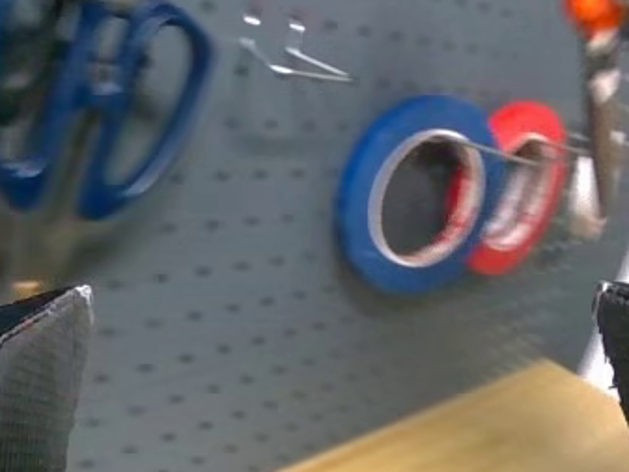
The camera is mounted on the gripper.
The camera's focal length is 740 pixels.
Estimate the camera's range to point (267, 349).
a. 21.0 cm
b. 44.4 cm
b. 44.4 cm
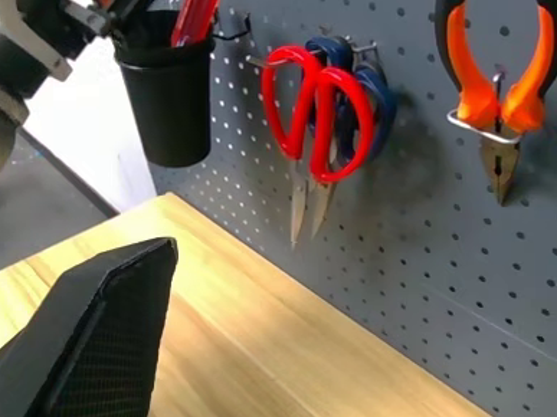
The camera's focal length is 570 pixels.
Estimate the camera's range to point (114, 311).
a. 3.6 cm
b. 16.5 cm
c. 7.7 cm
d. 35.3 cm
c. 7.7 cm
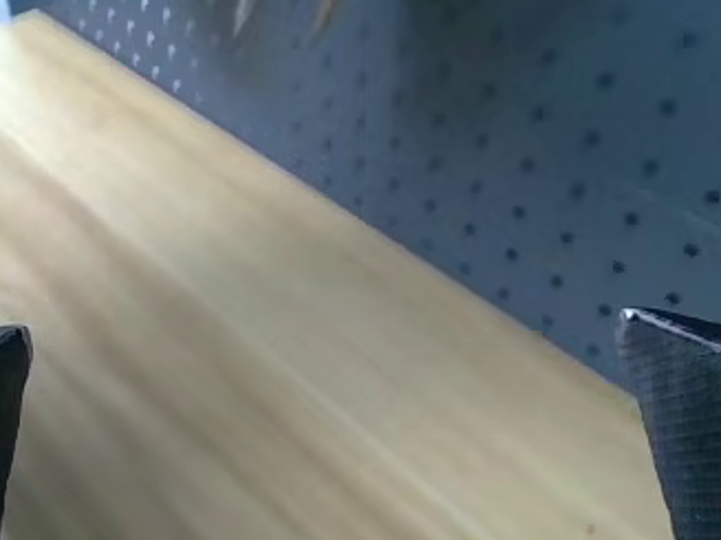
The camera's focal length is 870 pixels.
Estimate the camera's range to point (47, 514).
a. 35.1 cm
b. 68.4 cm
a. 35.1 cm
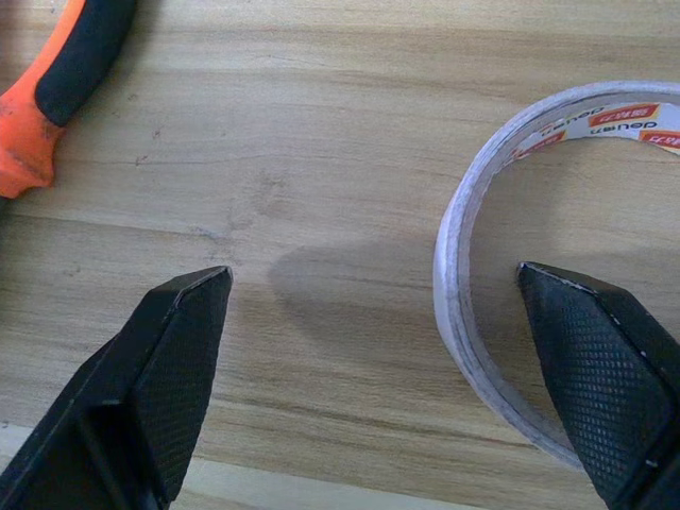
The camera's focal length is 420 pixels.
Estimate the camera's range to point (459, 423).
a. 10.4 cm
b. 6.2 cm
a. 10.4 cm
